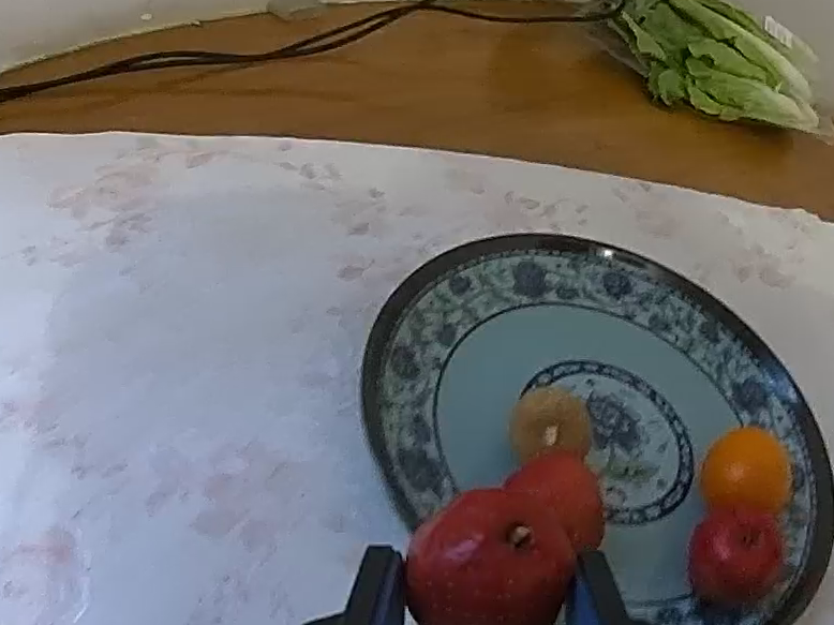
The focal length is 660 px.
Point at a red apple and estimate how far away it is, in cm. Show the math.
Pixel: (491, 568)
Edges: (406, 576), (572, 576)
Size in pixels = 572 - 406 = 166 px
Actual size ≈ 2.9 cm
Depth = focal length × actual size / size in pixels = 660 × 2.9 / 166 = 11.5 cm
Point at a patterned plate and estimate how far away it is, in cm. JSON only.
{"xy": [503, 317], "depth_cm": 24.7}
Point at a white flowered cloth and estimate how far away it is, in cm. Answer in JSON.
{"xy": [74, 467], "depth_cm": 17.0}
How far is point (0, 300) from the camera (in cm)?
19.5
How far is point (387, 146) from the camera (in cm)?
31.9
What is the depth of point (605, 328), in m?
0.261
